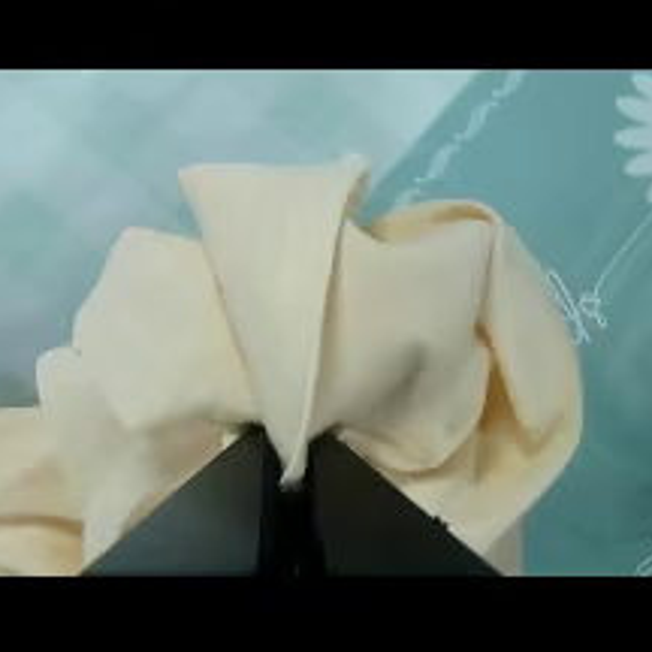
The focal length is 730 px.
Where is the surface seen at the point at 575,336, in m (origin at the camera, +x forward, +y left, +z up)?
(0.412, -0.139, -0.006)

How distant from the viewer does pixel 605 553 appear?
1.263 ft

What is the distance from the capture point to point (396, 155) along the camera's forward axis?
1.391 ft

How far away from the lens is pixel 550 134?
0.438 m

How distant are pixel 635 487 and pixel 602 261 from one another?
0.420 feet

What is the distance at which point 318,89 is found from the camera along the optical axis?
0.428 m

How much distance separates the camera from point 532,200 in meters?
0.428

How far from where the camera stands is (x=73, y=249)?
0.398 m

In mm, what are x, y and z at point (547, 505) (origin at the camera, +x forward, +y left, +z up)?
(394, -119, -97)

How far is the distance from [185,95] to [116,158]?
0.181ft

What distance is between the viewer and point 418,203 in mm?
421

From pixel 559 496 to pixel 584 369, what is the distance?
71mm

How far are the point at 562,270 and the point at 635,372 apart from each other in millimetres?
70

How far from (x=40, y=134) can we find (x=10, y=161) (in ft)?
0.076

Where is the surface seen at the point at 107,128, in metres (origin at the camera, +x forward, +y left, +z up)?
(0.413, 0.125, 0.114)

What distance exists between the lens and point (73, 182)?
0.405 m

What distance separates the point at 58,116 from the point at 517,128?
268 mm

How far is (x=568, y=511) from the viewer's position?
0.393m
